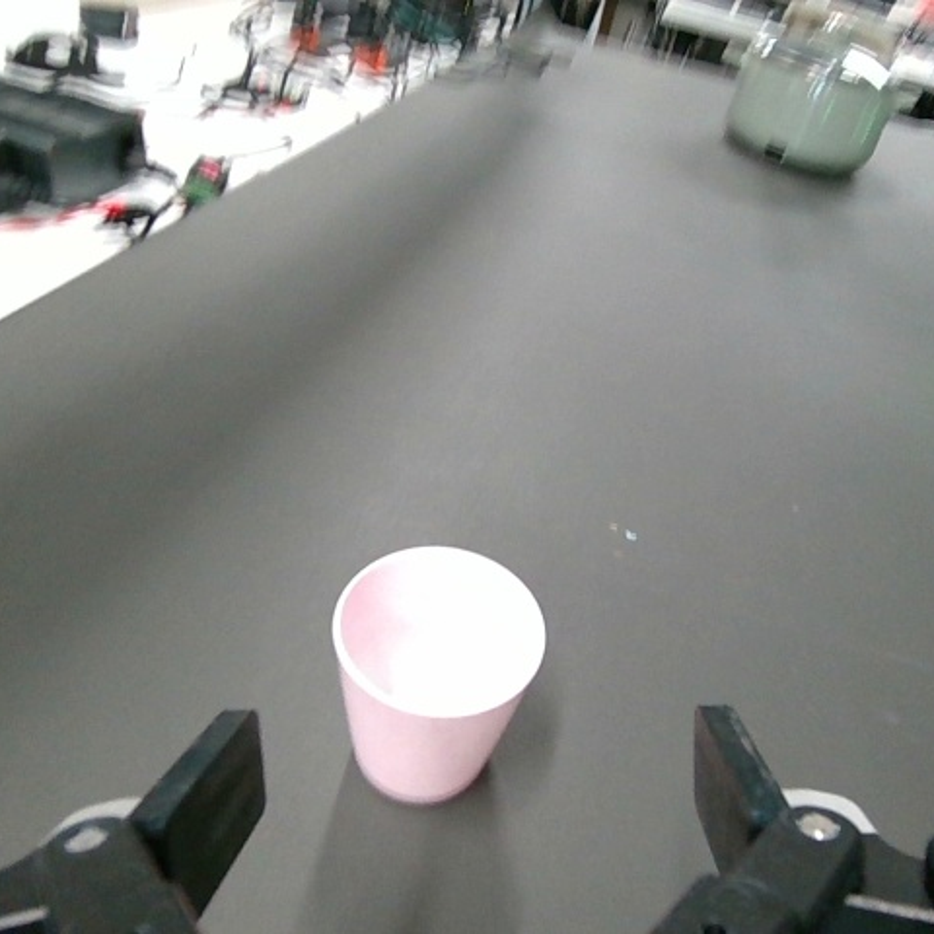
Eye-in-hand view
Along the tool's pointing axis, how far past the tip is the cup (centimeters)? 14.8 cm.
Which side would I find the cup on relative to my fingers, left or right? Left.
